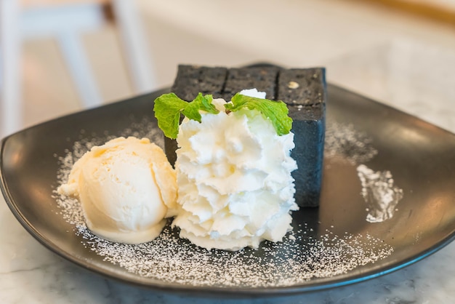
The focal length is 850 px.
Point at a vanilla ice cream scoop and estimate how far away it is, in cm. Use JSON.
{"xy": [123, 189], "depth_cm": 45.9}
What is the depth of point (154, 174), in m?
0.469
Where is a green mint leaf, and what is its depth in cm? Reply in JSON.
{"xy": [264, 110], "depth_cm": 43.8}
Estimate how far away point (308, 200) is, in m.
0.502
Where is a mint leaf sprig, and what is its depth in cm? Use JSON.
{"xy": [204, 103], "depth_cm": 44.4}
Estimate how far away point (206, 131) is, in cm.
44.9
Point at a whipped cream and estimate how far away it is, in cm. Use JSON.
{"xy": [234, 180], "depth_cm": 44.4}
